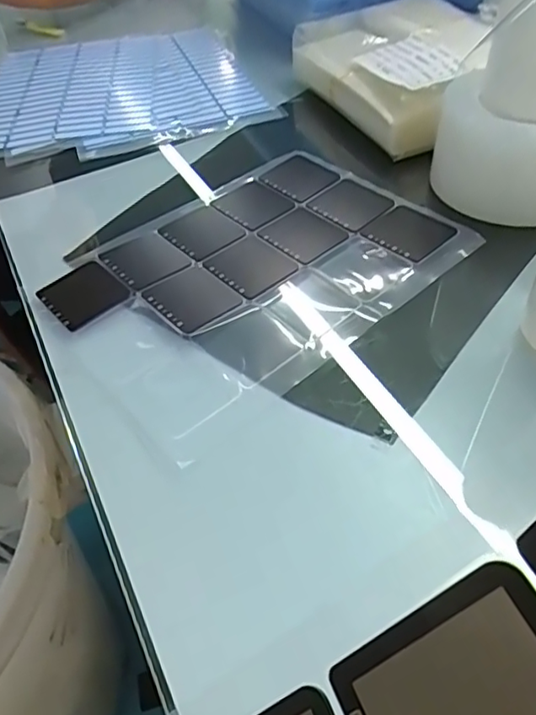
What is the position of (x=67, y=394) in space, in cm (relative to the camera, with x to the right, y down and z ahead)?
(-12.4, 2.3, 34.8)

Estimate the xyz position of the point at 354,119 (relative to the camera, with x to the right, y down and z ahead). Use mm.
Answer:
(79, -217, 515)

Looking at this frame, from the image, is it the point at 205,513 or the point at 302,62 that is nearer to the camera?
the point at 205,513

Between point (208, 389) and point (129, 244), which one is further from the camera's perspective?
point (129, 244)

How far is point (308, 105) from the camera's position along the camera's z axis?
0.60 metres

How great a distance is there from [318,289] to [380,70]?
239 mm

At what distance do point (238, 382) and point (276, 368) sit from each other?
25 millimetres

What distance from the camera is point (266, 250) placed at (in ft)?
1.36

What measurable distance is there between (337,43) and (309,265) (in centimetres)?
31.4

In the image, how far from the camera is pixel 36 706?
549 millimetres

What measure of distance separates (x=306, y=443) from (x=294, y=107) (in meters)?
0.42

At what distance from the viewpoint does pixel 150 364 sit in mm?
352

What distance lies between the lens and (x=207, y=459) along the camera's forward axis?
0.31 metres

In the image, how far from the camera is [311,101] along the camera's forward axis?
596mm

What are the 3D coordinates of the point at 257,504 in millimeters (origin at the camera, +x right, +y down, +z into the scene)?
(-6, 83, 319)

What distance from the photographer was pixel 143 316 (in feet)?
1.24

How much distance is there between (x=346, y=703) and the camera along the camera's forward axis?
0.12 metres

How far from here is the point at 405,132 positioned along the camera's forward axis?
472 mm

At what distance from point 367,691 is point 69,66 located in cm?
67.7

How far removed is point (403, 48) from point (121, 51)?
1.067 feet

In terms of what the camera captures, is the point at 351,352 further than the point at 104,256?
No

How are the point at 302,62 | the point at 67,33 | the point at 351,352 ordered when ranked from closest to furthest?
the point at 351,352 < the point at 302,62 < the point at 67,33

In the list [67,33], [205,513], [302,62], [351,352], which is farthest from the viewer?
[67,33]
